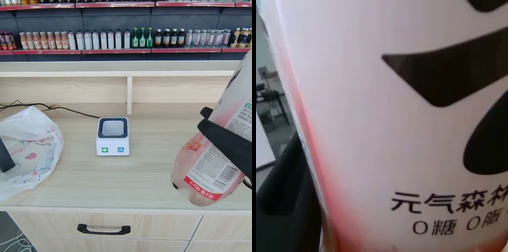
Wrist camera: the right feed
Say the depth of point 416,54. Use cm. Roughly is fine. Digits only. 5
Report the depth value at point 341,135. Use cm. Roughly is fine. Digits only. 6
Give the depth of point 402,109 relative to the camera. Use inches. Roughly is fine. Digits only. 2
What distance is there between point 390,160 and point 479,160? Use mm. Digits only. 17
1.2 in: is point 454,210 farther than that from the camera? yes
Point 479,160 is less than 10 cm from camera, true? yes
